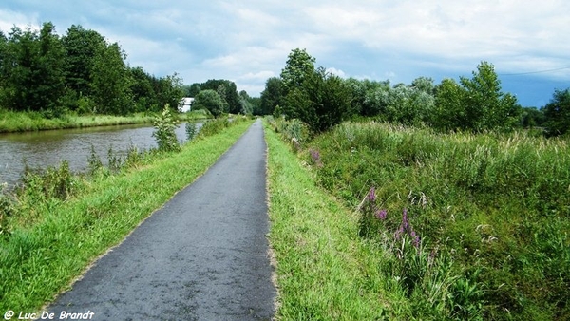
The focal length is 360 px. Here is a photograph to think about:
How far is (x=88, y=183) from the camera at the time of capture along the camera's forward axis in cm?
940

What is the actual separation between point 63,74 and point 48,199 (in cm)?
5347

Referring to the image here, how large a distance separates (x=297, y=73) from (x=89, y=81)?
4151 cm

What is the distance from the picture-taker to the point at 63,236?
5551 millimetres

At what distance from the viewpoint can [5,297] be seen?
12.6 ft

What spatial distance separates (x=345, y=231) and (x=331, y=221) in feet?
1.71

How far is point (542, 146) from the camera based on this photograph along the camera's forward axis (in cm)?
873

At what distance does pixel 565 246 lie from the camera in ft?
15.2

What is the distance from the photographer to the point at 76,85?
69.9m

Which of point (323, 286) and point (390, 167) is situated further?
point (390, 167)

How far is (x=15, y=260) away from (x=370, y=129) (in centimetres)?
1330

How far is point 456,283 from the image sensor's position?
15.2 feet

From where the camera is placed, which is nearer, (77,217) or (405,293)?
(405,293)

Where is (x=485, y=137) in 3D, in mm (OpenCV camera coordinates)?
(5899, -683, 10695)

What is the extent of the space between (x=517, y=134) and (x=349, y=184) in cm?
476

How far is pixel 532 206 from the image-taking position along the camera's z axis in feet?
19.6

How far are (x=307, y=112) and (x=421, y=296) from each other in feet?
61.8

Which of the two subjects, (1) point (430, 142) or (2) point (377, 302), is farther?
(1) point (430, 142)

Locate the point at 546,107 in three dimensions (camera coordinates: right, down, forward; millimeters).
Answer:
(47688, -9607, 66375)

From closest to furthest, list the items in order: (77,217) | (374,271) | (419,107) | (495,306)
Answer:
(495,306) → (374,271) → (77,217) → (419,107)

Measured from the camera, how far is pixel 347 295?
435cm

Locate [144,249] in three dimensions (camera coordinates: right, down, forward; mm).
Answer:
(-2195, 1392, 5707)

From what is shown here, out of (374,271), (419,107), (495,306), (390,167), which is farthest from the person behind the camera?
(419,107)
